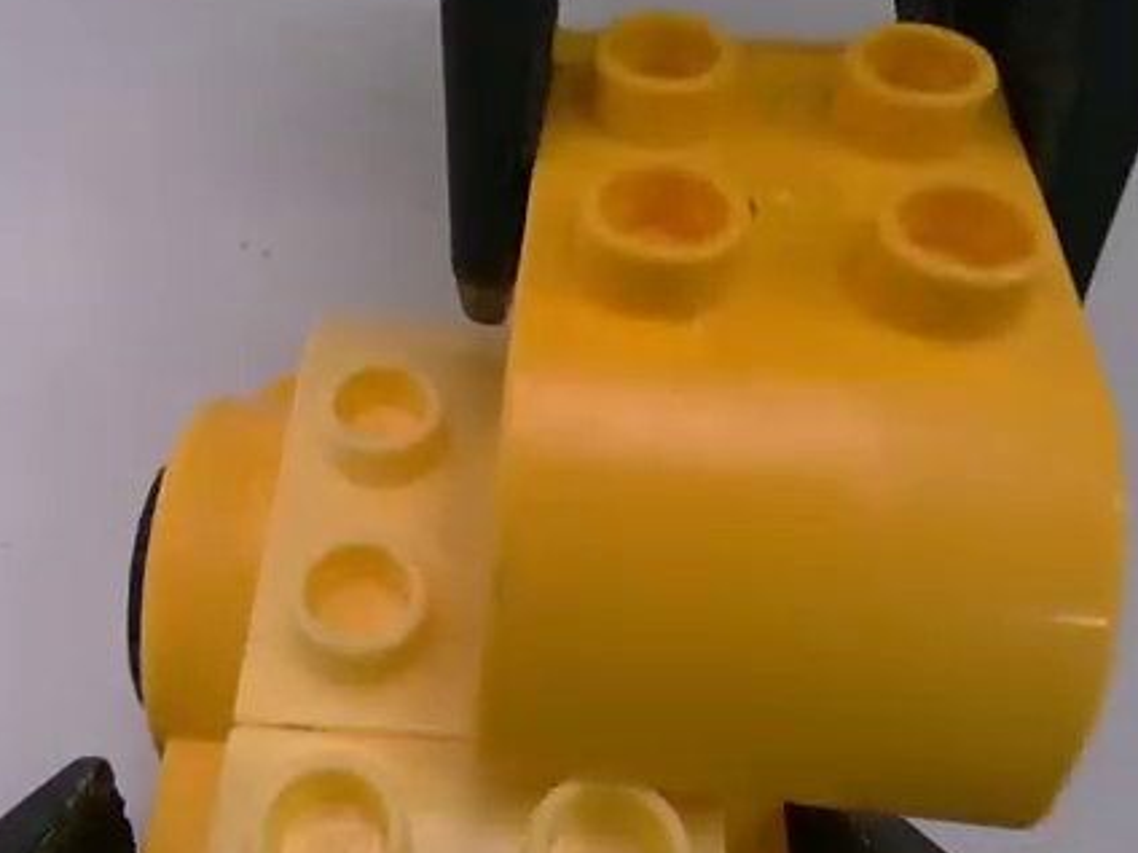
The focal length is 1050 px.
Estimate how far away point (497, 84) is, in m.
0.075
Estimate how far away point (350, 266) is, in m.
0.152
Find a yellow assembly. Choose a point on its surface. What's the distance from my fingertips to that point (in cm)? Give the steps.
Where the fingertips would meet: at (436, 822), depth ≈ 9.5 cm
Yellow assembly: at (519, 618), depth ≈ 5.9 cm
Forward = object depth - fingertip depth = 5.9 - 9.5 = -3.6 cm
Right of the fingertips ≈ 0.4 cm
Down from the fingertips ≈ -2.5 cm
Distance = sqrt(forward^2 + right^2 + down^2) = sqrt((-3.6)^2 + 0.4^2 + (-2.5)^2) = 4.4 cm
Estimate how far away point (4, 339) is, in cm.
14.6
